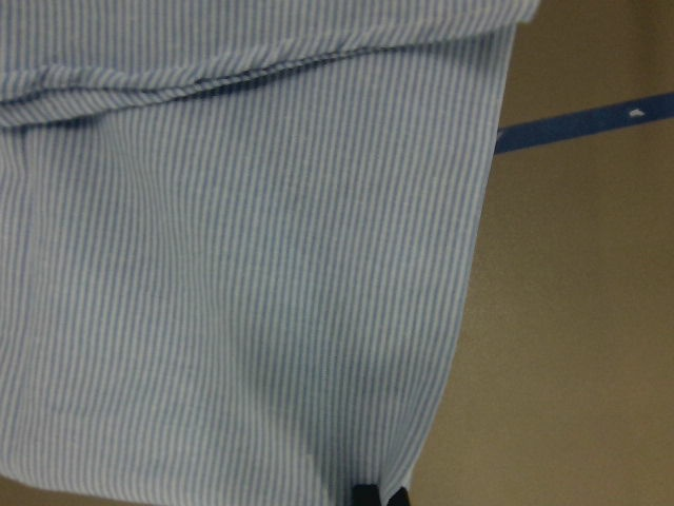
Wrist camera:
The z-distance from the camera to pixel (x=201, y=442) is 7 inches.
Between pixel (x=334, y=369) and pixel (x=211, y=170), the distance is 3 inches.
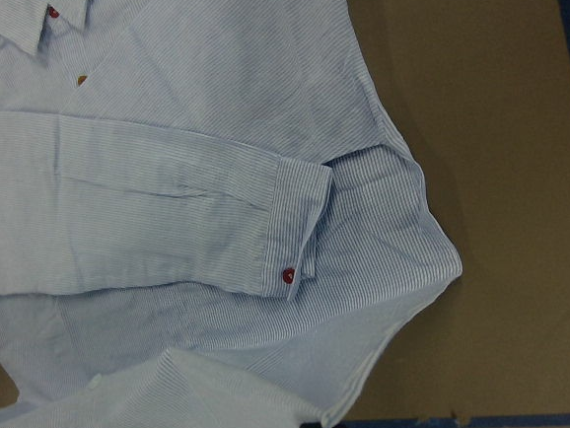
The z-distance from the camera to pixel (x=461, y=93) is 12 inches.
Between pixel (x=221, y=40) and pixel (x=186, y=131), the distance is 3 inches.
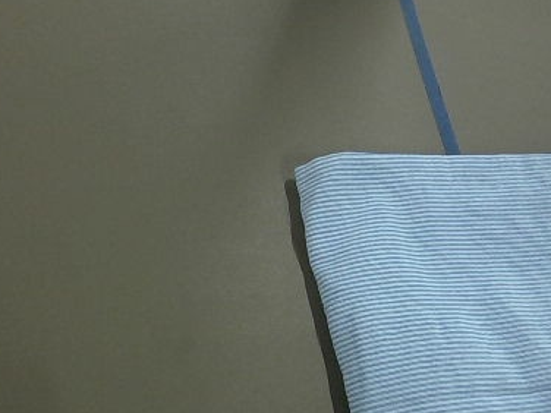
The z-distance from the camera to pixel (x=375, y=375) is 12 inches.
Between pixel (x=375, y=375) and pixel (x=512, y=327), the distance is 3 inches.
